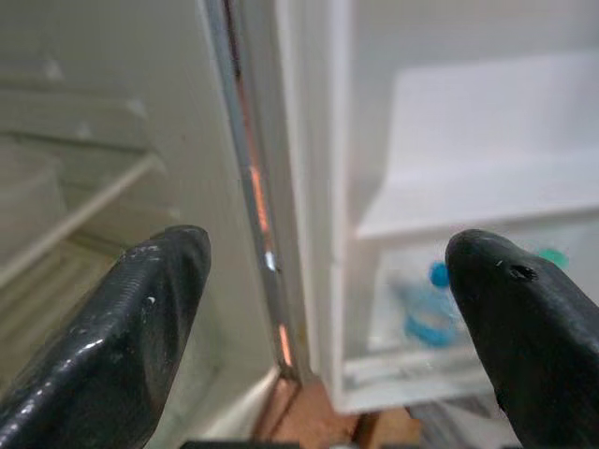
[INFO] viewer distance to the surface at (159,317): 3 in.
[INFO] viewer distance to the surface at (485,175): 13 in.
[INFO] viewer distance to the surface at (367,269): 17 in.
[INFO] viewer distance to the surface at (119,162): 14 in.
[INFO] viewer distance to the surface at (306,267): 12 in.
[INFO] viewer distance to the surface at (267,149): 12 in.
